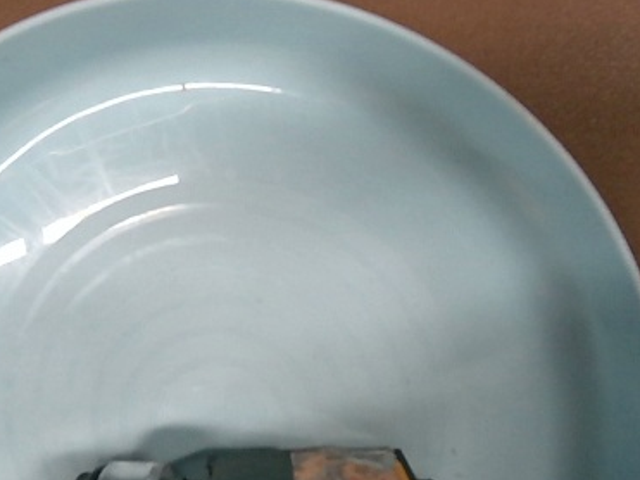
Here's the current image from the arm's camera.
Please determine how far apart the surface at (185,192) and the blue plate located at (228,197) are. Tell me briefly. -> They're about 0.9 cm apart.
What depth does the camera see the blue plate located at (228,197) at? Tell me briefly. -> The camera is 14.3 cm from the blue plate located at (228,197).
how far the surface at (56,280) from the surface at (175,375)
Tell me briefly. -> Estimated: 3.4 cm.
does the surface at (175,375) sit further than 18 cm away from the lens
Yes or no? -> no
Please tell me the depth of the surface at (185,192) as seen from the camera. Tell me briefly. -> 14.3 cm.
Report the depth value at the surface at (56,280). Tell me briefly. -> It's 14.6 cm away.
